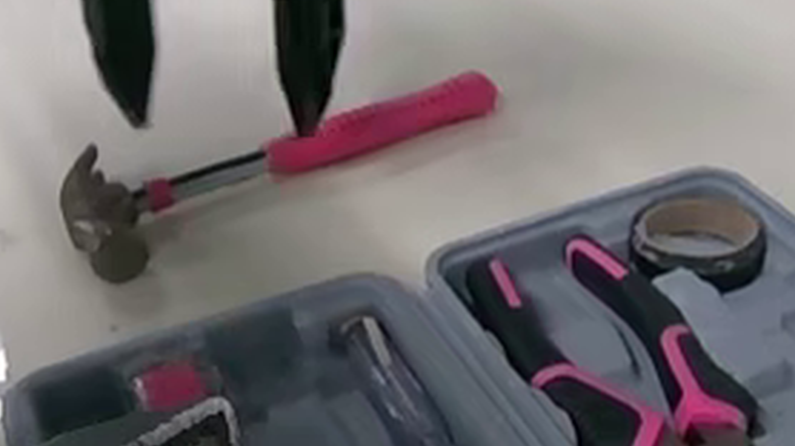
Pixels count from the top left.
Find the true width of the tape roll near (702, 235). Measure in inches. Around 1.7 in across.
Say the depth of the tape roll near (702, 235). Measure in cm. I'd estimate 36.3 cm.
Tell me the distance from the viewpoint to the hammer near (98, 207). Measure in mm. I'd say 391 mm.
